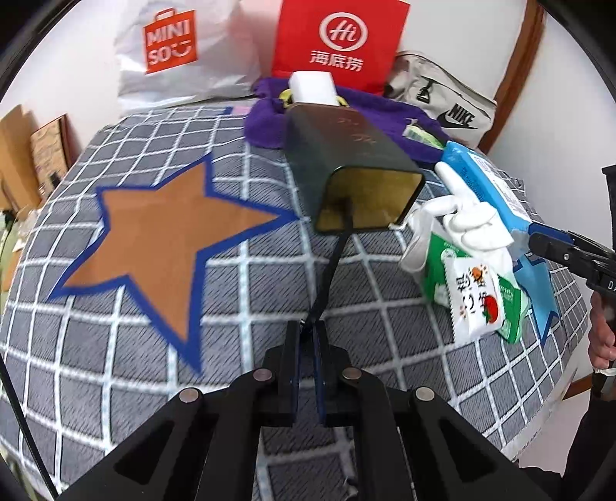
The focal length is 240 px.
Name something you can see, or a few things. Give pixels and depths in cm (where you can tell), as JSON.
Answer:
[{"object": "thin black strap", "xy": [331, 270]}, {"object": "dark green box", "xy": [347, 162], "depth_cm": 12.8}]

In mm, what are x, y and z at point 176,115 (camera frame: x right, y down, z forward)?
(-184, -220, 252)

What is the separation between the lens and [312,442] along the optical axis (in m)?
0.10

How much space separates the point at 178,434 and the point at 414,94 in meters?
0.59

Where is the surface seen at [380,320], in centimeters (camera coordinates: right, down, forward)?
(4.8, 3.3, 14.1)

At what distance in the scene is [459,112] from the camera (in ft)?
1.22

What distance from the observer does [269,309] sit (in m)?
0.13

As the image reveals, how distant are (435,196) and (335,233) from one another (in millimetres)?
164

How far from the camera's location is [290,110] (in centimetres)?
17.9

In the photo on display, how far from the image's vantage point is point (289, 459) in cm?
8.9

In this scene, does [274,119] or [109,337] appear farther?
[274,119]

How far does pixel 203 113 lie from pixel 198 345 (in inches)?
12.46

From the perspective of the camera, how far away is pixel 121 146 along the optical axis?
0.658 feet

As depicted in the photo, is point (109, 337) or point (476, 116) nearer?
point (109, 337)

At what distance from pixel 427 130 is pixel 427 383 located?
0.40m

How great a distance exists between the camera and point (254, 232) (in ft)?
0.53

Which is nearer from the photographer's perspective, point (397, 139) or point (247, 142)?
point (247, 142)

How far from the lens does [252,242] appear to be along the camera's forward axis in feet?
0.51
